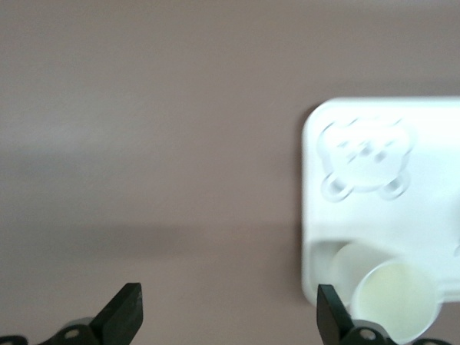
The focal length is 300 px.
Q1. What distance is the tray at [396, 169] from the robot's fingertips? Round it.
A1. 24 cm

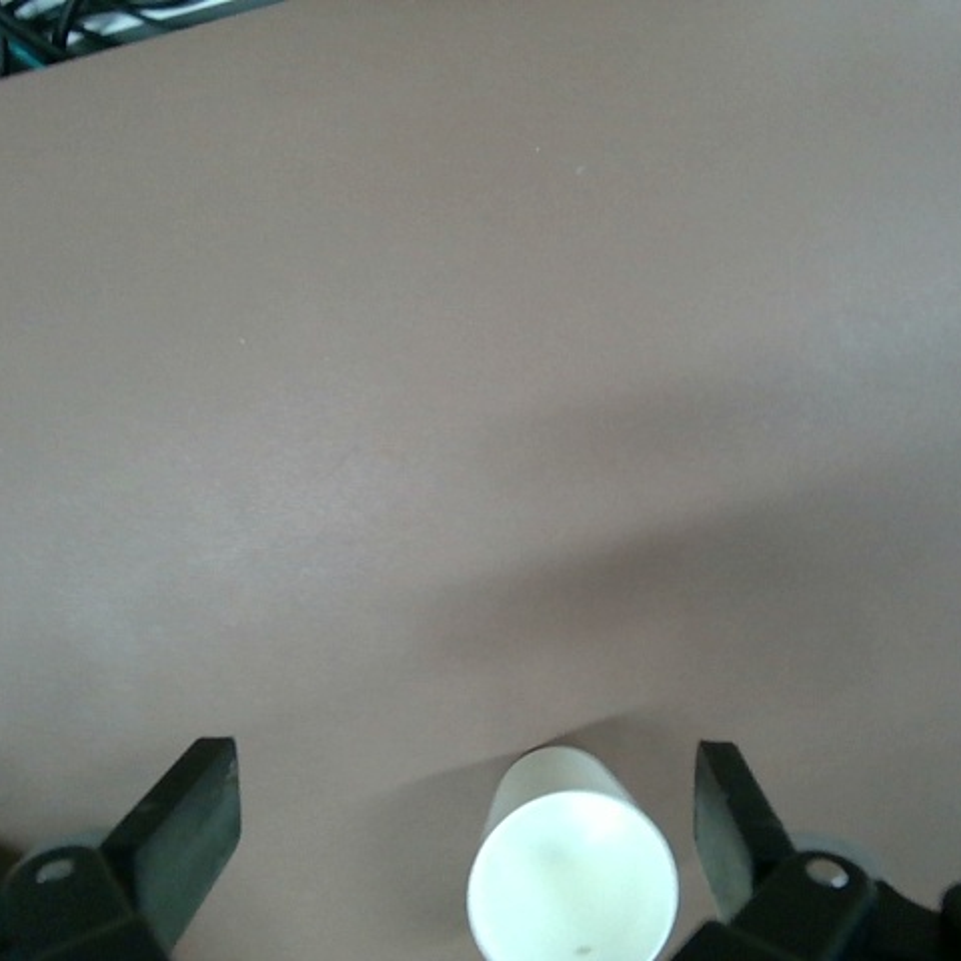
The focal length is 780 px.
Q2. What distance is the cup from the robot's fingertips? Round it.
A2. 18 cm

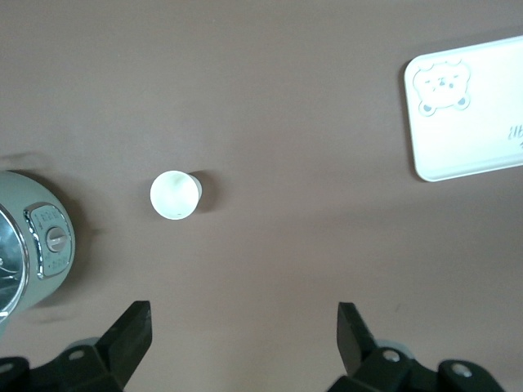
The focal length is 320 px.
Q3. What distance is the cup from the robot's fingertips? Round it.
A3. 38 cm

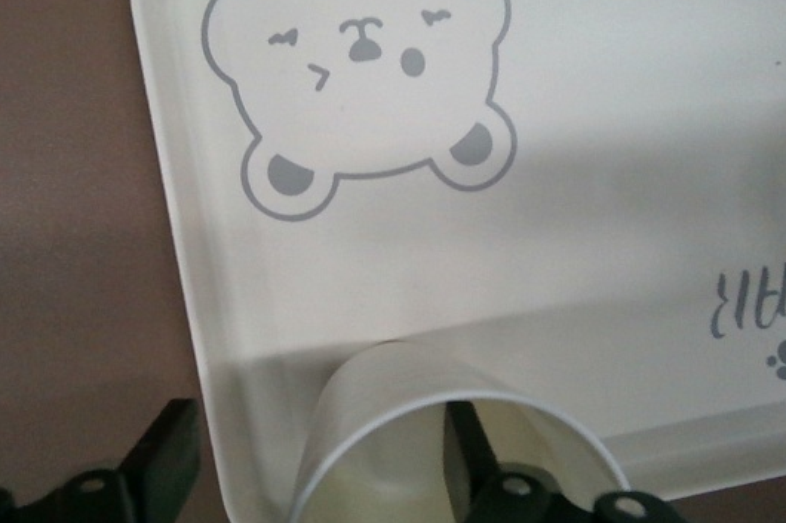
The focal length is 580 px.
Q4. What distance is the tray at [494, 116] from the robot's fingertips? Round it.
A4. 12 cm

